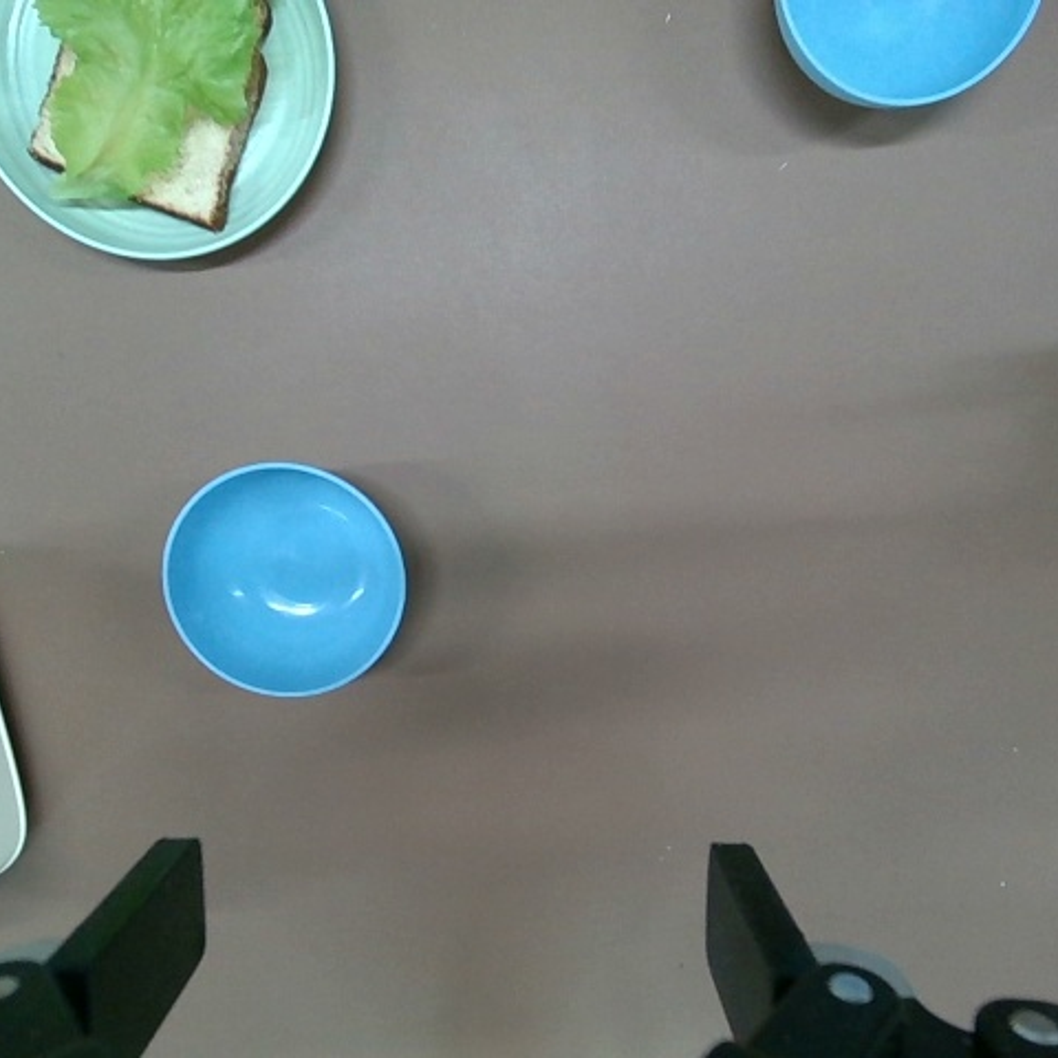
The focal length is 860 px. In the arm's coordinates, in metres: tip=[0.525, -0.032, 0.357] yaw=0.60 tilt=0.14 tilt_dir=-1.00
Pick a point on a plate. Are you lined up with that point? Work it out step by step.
Plate: at (281, 135)
Going straight down, the gripper lands at: (498, 504)
Error right in the image ≈ -0.115 m
Error up in the image ≈ 0.209 m
Image right, in the arm's axes = (cos(yaw), sin(yaw)) = (cos(0.60), sin(0.60)) = (0.825, 0.565)
Image up, in the arm's axes = (-sin(yaw), cos(yaw)) = (-0.565, 0.825)
Move = error right × image right + error up × image up = -0.115 × (0.825, 0.565) + 0.209 × (-0.565, 0.825) = (-0.213, 0.107) m
New position = tip + move = (0.525, -0.032) + (-0.213, 0.107) = (0.312, 0.075) m
Distance to move = √((-0.213)² + 0.107²) = 0.238 m
Lined up (within 0.02 m)? 0.238 ≥ 0.02, so no
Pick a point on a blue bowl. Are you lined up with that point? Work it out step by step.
Blue bowl: at (285, 583)
Going straight down, the gripper lands at: (498, 504)
Error right in the image ≈ -0.128 m
Error up in the image ≈ -0.042 m
Image right, in the arm's axes = (cos(yaw), sin(yaw)) = (cos(0.60), sin(0.60)) = (0.825, 0.565)
Image up, in the arm's axes = (-sin(yaw), cos(yaw)) = (-0.565, 0.825)
Move = error right × image right + error up × image up = -0.128 × (0.825, 0.565) + (-0.042) × (-0.565, 0.825) = (-0.082, -0.107) m
New position = tip + move = (0.525, -0.032) + (-0.082, -0.107) = (0.443, -0.139) m
Distance to move = √((-0.082)² + (-0.107)²) = 0.135 m
Lined up (within 0.02 m)? 0.135 ≥ 0.02, so no
